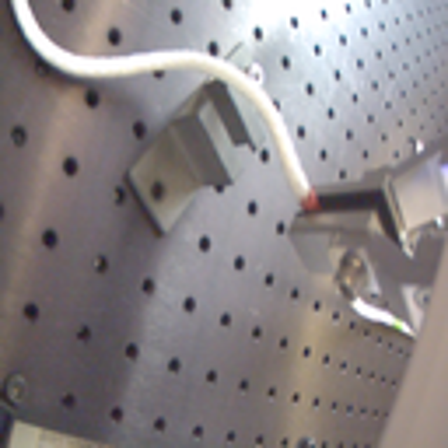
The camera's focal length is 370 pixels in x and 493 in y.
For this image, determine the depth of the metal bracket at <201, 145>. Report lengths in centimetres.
16.2
